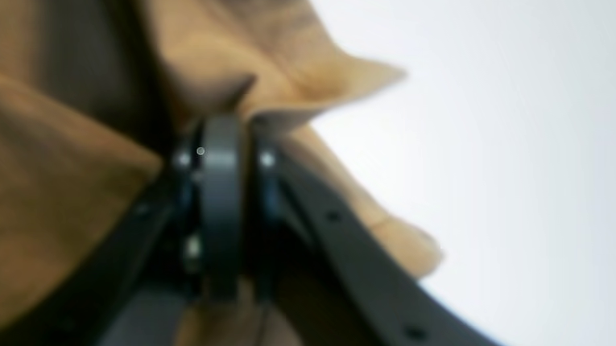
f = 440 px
[INFO] estimated depth of the spot at column 429, row 10: 26.8 centimetres
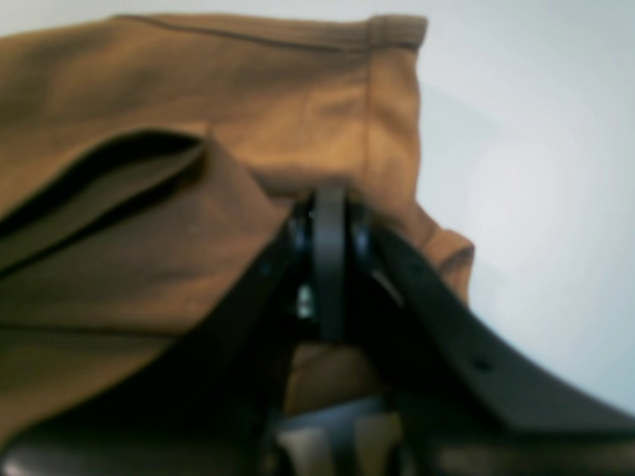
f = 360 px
[INFO] estimated depth of the spot at column 469, row 334: 6.1 centimetres
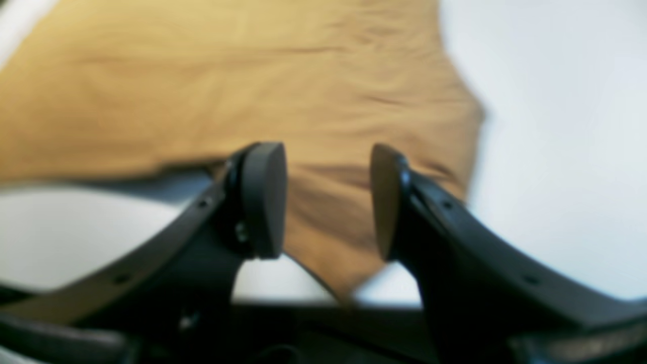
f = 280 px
[INFO] estimated depth of the spot at column 603, row 254: 19.5 centimetres
